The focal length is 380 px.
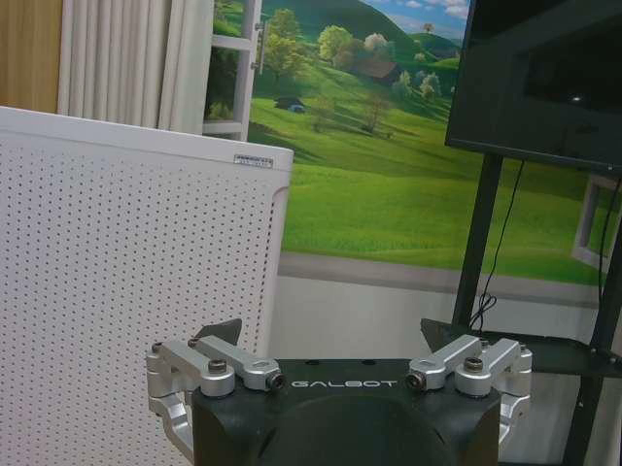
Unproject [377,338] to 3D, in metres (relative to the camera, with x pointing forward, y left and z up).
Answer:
(1.346, -0.230, -0.352)

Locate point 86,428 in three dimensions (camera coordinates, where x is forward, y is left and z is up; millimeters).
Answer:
(756, 448, -379)

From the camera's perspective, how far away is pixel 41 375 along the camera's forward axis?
0.732 meters

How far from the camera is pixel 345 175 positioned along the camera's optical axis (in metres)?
1.252

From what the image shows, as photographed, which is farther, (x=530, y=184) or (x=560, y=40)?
(x=530, y=184)

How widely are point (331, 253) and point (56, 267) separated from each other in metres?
0.794

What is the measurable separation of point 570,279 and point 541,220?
0.249 meters

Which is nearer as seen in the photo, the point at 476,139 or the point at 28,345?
the point at 28,345

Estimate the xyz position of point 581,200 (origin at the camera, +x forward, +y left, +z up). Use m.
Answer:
(1.325, -0.941, 0.132)

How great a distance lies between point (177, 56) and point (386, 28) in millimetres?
643

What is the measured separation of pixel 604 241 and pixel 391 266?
78.0cm

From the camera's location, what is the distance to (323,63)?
1.196 metres

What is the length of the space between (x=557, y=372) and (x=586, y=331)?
457mm

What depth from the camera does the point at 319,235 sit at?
1.276 m

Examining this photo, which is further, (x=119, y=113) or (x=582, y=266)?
(x=582, y=266)

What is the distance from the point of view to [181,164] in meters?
0.697

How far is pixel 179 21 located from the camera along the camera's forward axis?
1.009 m

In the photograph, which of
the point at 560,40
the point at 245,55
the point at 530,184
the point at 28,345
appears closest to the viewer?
the point at 28,345

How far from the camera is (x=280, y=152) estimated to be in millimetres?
703

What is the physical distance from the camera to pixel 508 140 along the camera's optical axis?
3.304 ft

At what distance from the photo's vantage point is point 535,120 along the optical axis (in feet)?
3.298

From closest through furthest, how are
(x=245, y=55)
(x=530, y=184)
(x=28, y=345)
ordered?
(x=28, y=345) → (x=245, y=55) → (x=530, y=184)

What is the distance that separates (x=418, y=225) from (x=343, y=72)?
55.5cm
